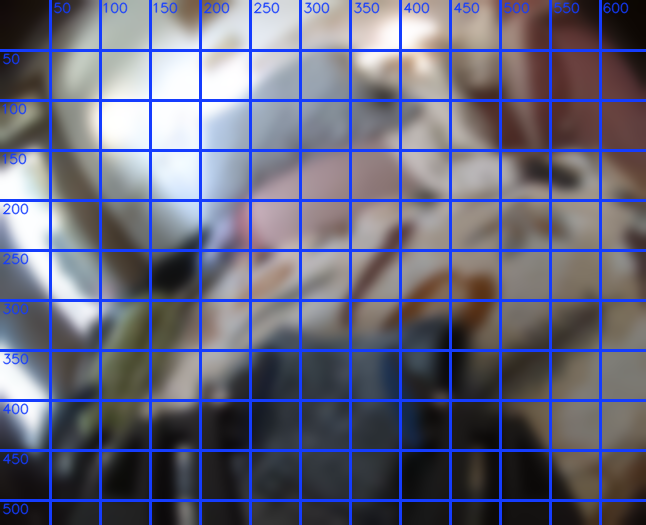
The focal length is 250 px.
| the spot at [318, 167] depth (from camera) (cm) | 53.5 |
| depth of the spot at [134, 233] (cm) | 114.4 |
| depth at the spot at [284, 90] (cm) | 49.5 |
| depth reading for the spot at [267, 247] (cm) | 67.0 |
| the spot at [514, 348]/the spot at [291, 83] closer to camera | spot at [514, 348] |
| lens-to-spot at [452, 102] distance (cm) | 32.3 |
